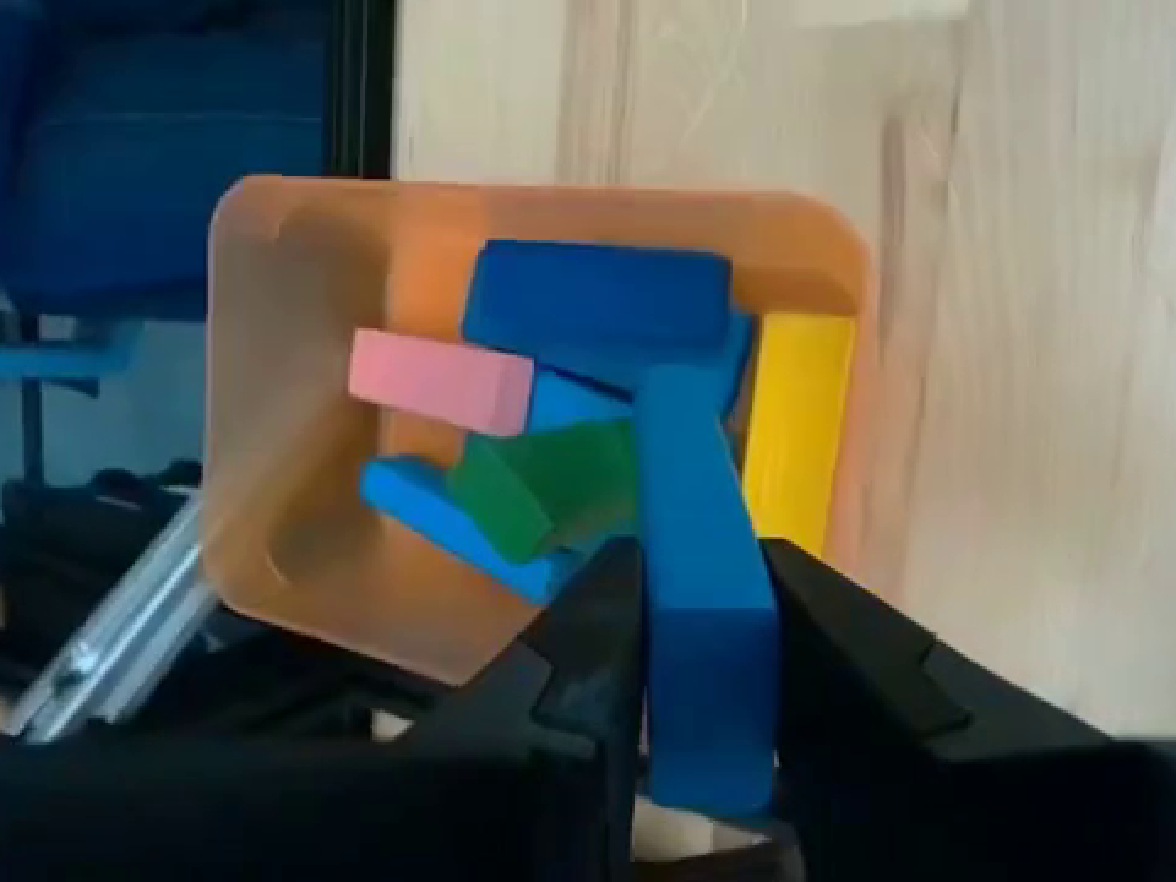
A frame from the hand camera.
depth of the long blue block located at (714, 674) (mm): 84
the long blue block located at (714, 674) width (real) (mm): 13
